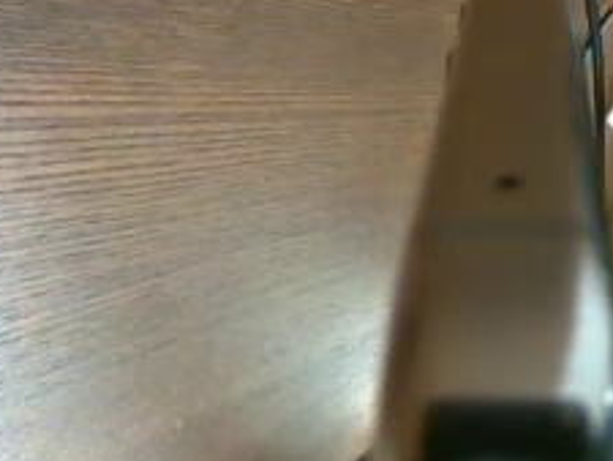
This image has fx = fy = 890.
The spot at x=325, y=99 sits 10 in from the camera.
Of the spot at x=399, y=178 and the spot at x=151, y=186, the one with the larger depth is the spot at x=399, y=178.
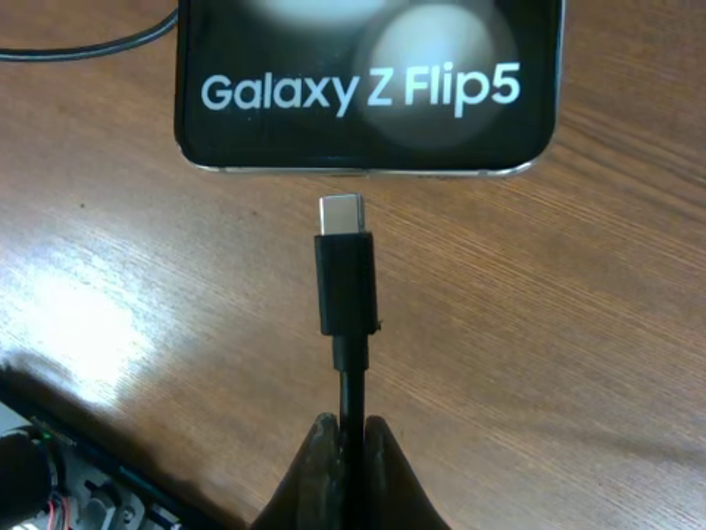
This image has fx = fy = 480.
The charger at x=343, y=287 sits 4 in from the camera.
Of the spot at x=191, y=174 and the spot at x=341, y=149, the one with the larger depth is the spot at x=191, y=174.
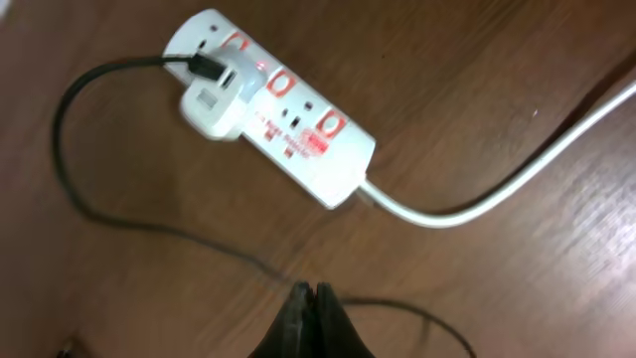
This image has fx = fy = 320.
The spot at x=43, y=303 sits 14 in from the camera.
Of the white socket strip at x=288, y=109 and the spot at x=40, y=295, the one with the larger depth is the spot at x=40, y=295.
